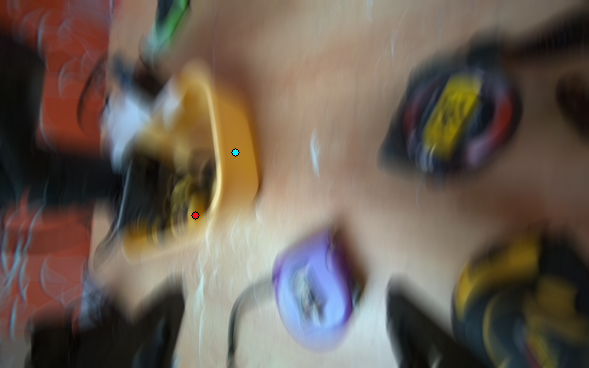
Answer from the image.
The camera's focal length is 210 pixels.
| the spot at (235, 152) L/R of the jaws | left |
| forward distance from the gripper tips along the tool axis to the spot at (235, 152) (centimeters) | 13.3 |
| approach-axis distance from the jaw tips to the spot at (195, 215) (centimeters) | 15.5 |
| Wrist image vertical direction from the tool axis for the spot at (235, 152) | up |
